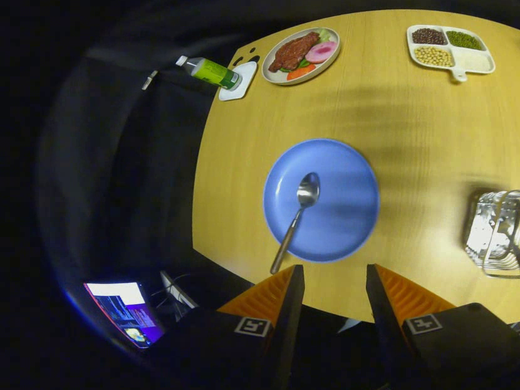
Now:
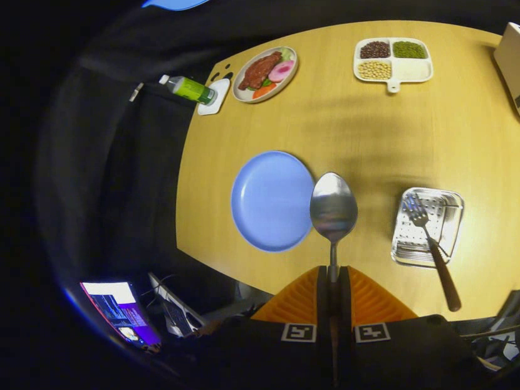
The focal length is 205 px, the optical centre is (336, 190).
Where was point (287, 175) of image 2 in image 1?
[338, 166]
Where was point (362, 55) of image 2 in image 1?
[415, 40]
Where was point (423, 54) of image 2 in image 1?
[480, 46]
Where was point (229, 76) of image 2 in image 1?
[256, 59]
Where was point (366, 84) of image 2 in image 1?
[425, 70]
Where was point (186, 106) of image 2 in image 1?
[204, 95]
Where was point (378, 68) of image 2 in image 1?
[438, 55]
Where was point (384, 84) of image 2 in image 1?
[448, 71]
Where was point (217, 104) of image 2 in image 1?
[243, 88]
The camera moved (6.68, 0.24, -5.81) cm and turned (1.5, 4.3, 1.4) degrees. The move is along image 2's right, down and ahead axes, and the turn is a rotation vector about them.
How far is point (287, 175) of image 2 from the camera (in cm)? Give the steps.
Same point in image 1: (338, 166)
Lens distortion: small
With the camera's turn undone = (338, 166) rotated by (-1.5, -4.3, -1.4) degrees = (322, 172)
Parallax in x = 322 − 287 = 35 px
Pixels from centre = 322 − 336 = -14 px
Depth = (focal length × move right − pixels from centre × move ahead) / parallax = (205 × 6.68 − (-14) × (-5.81)) / 35 = (1369.4 − 81.34) / 35 = 1288.06 / 35 = 36.8 cm
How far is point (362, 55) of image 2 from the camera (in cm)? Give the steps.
Same point in image 1: (415, 40)
Lens distortion: too large to triangulate
Estimated depth ≈ 33.8 cm
